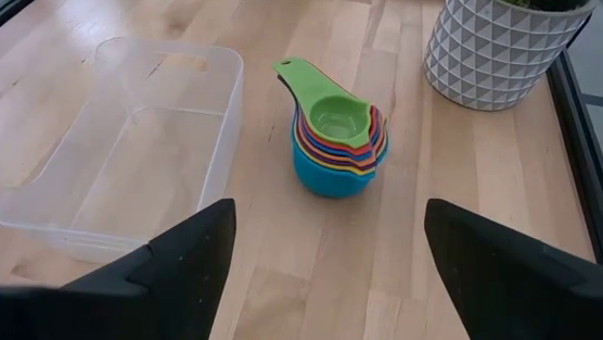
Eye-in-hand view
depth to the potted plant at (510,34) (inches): 13
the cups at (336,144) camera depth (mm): 285
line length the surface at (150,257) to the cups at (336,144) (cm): 23
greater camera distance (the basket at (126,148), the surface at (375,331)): basket at (126,148)
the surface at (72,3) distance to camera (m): 0.50
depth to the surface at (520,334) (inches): 3
